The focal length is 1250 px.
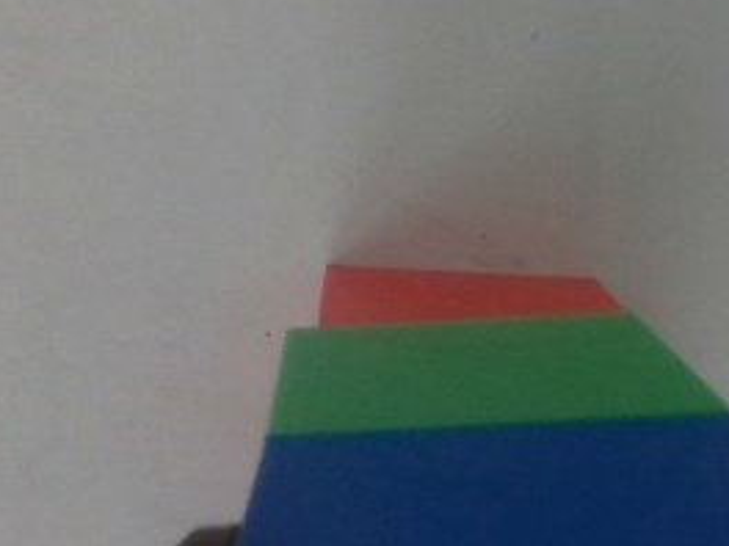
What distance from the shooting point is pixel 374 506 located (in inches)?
4.55

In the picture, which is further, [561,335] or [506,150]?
[506,150]

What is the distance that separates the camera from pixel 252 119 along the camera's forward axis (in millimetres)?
219

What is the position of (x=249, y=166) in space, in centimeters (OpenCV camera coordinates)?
(-2.0, -1.8, 22.0)

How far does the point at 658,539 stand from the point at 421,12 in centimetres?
12.9

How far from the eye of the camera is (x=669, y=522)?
111 millimetres

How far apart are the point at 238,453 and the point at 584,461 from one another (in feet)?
0.372

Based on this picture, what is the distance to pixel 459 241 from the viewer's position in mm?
223

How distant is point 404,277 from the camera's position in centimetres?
22.2

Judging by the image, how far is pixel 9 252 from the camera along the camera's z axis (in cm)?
22.4

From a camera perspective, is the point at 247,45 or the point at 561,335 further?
the point at 247,45

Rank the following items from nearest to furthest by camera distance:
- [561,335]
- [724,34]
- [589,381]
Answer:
[589,381], [561,335], [724,34]

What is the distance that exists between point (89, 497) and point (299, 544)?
0.429 ft

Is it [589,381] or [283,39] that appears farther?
[283,39]

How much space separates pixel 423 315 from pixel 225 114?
48mm

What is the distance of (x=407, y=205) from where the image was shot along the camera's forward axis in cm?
22.1

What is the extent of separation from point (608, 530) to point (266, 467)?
3.6 centimetres

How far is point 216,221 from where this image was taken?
0.222 m

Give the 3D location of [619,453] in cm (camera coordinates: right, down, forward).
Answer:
(2.7, 1.9, 12.8)

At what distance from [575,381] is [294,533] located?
0.169 feet

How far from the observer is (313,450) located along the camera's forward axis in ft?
0.425

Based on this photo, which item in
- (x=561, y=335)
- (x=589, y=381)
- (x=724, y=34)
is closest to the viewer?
(x=589, y=381)

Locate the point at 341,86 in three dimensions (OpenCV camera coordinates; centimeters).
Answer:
(-0.4, -3.2, 21.8)
